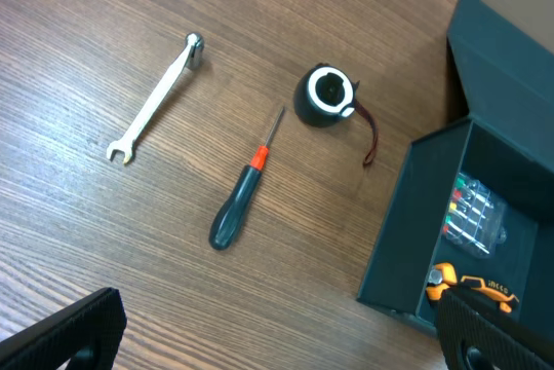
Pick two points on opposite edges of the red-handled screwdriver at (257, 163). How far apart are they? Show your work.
Actual size ≈ 14.8 cm
Endpoints: (215, 248), (285, 109)
Size in the image = sqrt((285 - 215)^2 + (248 - 109)^2) = 156 px
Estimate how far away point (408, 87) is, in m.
0.379
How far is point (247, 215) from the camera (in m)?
0.300
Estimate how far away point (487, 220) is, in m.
0.360
